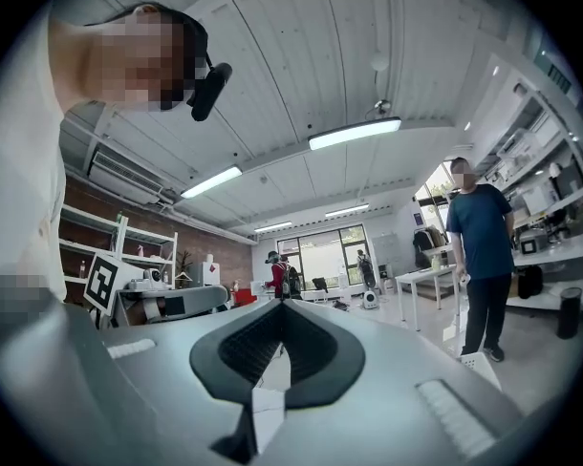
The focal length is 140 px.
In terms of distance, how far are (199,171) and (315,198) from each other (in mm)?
2685

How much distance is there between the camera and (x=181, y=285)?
2444 millimetres

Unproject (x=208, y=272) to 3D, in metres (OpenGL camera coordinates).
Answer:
(-1.863, -0.911, -2.941)

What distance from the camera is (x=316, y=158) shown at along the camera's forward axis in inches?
89.25

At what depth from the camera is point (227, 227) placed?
168.67 inches

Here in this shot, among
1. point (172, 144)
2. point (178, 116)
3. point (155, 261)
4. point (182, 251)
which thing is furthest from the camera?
point (182, 251)

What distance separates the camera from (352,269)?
16.238 ft

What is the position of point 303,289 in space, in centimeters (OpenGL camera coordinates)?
(46.0, -215.9, -528.3)

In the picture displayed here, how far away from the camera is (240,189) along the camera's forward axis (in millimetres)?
2830

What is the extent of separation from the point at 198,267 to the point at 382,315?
3995 mm

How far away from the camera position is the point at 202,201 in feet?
9.678

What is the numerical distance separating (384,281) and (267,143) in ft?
15.930

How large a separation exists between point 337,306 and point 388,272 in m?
2.083

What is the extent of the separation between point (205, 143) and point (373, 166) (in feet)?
9.926

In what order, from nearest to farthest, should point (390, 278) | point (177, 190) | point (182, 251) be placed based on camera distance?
point (177, 190), point (182, 251), point (390, 278)

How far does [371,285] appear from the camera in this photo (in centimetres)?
342.4

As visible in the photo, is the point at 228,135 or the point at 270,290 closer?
the point at 228,135

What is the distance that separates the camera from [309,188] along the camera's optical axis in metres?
3.152

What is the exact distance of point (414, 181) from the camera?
3.021 m

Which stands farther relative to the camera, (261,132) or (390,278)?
(390,278)

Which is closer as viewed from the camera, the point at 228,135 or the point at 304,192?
the point at 228,135

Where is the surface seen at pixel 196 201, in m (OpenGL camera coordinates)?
(-2.174, 0.727, -2.891)

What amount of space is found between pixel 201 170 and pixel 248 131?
1.110 meters
